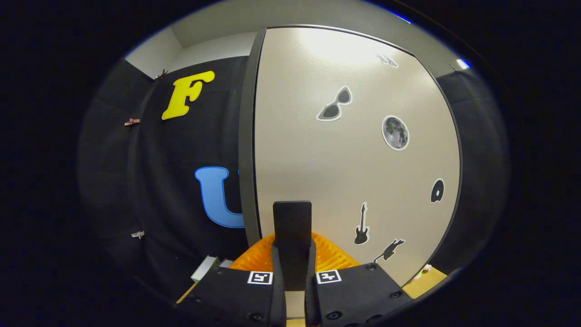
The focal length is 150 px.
The depth of the surface at 343,178 is 15.1 centimeters.
In camera coordinates, the surface at 185,101 has a depth of 56.0 centimeters.
The surface at 248,153 has a depth from the camera of 14.7 centimeters.
The surface at 314,151 sits 14.9 centimeters from the camera.
The surface at 343,178 and the surface at 228,146 are 60.6 centimeters apart.
Measured in 3D, the distance from the surface at 248,153 to the surface at 381,211 is 17.4 centimeters.
The surface at 314,151 and the surface at 185,101 sit about 84.2 centimeters from each other.
Of the surface at 370,227 and the surface at 228,146, the lower depth value goes to the surface at 370,227.
